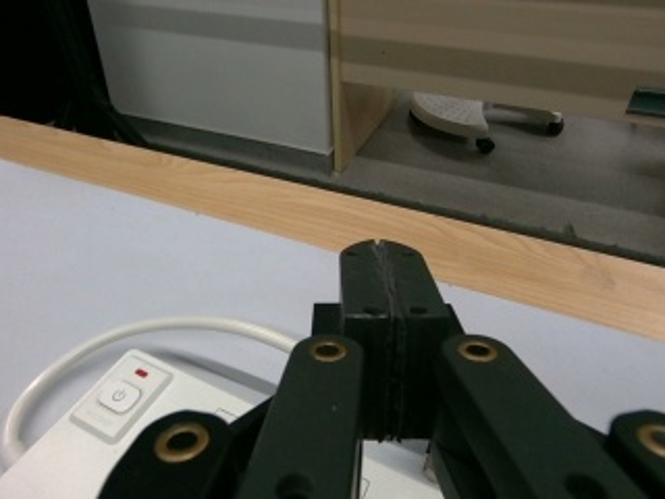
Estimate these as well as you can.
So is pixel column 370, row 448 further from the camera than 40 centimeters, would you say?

nope

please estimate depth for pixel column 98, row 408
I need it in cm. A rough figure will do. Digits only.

20

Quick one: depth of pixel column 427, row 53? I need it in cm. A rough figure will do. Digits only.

129

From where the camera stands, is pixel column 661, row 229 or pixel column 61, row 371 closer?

pixel column 61, row 371

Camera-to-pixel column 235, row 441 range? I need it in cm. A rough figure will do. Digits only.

6

